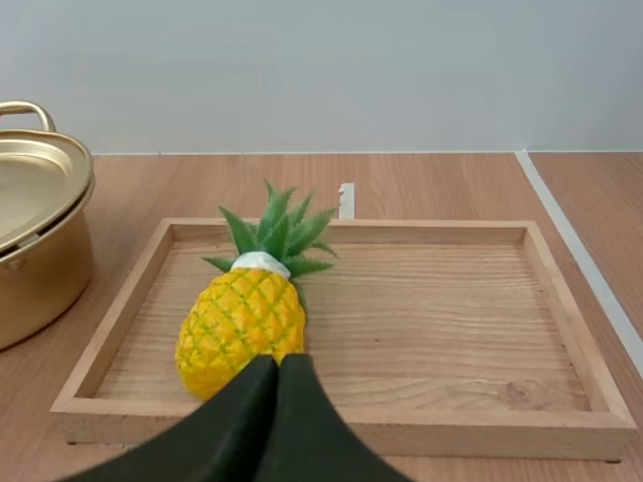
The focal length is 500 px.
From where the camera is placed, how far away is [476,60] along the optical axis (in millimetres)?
414

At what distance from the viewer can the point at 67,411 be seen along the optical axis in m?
0.226

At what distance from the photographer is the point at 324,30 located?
40.7 centimetres

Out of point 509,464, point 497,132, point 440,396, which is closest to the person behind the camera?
point 509,464

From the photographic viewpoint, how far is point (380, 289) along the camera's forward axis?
1.003ft

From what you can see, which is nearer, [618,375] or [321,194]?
[618,375]

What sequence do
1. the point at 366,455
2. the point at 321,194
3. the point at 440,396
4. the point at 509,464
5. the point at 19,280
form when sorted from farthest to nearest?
1. the point at 321,194
2. the point at 19,280
3. the point at 440,396
4. the point at 509,464
5. the point at 366,455

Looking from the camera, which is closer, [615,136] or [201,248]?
[201,248]

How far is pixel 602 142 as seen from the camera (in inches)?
17.86

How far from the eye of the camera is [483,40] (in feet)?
1.323

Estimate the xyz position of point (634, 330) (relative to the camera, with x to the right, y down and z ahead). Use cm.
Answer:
(18.2, 5.2, 27.9)

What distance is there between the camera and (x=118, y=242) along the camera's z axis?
0.374 metres

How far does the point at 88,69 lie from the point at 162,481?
464mm

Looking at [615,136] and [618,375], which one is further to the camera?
[615,136]

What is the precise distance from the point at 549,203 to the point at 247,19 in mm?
287

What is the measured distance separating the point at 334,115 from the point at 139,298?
0.247 meters

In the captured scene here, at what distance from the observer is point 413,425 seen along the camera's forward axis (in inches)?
8.45

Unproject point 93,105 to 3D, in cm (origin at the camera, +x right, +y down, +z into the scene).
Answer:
(-21.1, -12.6, 46.4)

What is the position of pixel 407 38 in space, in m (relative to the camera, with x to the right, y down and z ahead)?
(0.071, -0.167, 0.407)

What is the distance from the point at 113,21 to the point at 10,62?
0.353ft

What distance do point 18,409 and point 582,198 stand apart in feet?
1.351

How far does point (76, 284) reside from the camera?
0.315 metres

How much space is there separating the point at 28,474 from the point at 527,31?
0.443 metres
